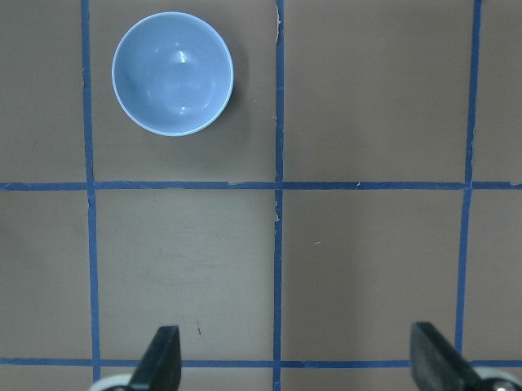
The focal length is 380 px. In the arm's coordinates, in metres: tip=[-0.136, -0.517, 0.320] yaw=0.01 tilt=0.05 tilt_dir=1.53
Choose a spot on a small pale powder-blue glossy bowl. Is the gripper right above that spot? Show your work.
Small pale powder-blue glossy bowl: at (173, 68)
Going straight down, the gripper lands at: (274, 226)
Offset right in the image ≈ -0.119 m
Offset up in the image ≈ 0.200 m
Image right, in the arm's axes = (cos(yaw), sin(yaw)) = (cos(0.01), sin(0.01)) = (1.000, 0.010)
Image up, in the arm's axes = (-sin(yaw), cos(yaw)) = (-0.010, 1.000)
Move = offset right * image right + offset up * image up = -0.119 * (1.000, 0.010) + 0.200 * (-0.010, 1.000) = (-0.121, 0.199) m
Target = tip + move = (-0.136, -0.517) + (-0.121, 0.199) = (-0.257, -0.318) m
Length of the move = sqrt((-0.121)^2 + 0.199^2) = 0.233 m
Lined up (within 0.02 m)? 0.233 >= 0.02, so no
